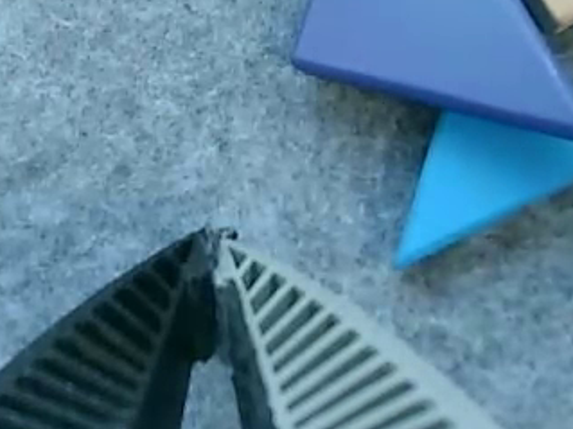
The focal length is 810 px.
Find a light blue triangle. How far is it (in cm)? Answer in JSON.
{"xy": [487, 167], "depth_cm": 12.1}
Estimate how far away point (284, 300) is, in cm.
10.8
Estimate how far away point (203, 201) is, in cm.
13.8
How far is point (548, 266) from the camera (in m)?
0.128
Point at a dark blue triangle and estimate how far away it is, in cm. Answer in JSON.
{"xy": [415, 15], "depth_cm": 12.1}
